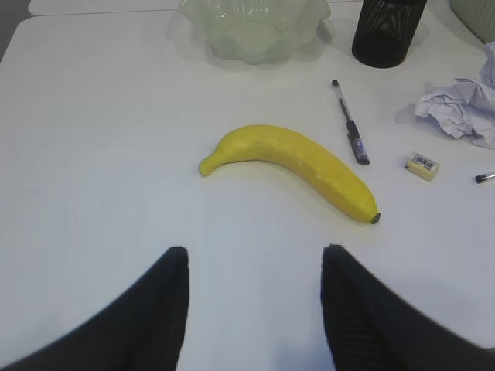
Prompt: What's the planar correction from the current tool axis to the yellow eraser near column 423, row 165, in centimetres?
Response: It's 19.2 centimetres to the right and 7.3 centimetres down in the gripper's frame.

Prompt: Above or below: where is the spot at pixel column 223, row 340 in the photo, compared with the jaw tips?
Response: The spot at pixel column 223, row 340 appears below the jaw tips in the photo.

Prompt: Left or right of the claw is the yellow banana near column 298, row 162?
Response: Right, as far as I can tell.

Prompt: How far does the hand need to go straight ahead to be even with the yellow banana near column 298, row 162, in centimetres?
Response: Roughly 28.4 centimetres ahead of the tips.

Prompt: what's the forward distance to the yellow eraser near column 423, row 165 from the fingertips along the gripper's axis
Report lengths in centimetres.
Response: Around 30.2 centimetres forward.

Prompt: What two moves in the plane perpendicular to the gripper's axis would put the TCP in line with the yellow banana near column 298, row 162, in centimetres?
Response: To center the yellow banana near column 298, row 162 on the tool axis, the gripper moves 5.0 centimetres to the right and 6.3 centimetres down.

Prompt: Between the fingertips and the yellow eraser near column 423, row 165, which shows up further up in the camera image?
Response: The yellow eraser near column 423, row 165 is further up in the camera image.

